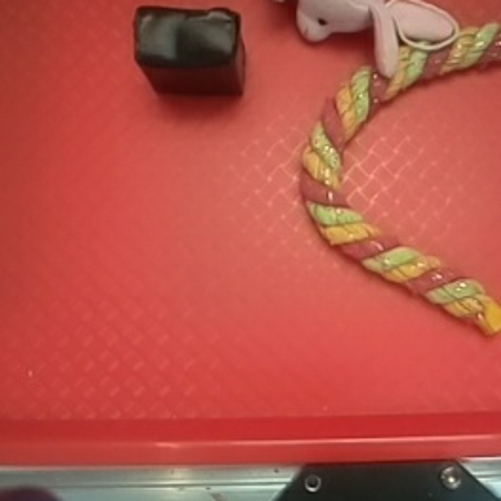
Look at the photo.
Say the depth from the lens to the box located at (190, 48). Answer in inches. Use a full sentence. In camera coordinates, the box located at (190, 48) has a depth of 9.6 in.
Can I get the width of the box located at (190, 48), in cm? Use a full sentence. The real-world width of the box located at (190, 48) is close to 4.2 cm.
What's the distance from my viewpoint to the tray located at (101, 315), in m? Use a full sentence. The camera is separated from the tray located at (101, 315) by 0.281 m.
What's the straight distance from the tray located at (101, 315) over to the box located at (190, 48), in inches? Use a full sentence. Measured point to point, the tray located at (101, 315) and the box located at (190, 48) are 4.8 in apart.
